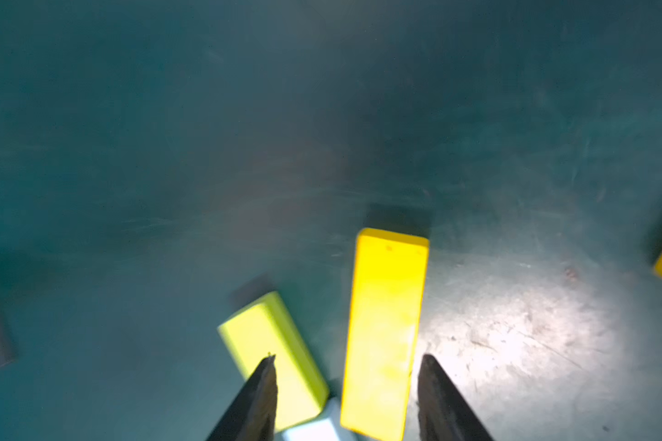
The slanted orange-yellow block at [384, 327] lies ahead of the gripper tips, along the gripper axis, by 38 millimeters.
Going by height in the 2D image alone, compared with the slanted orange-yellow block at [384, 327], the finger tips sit lower.
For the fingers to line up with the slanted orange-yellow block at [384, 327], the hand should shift 19 millimeters to the right.
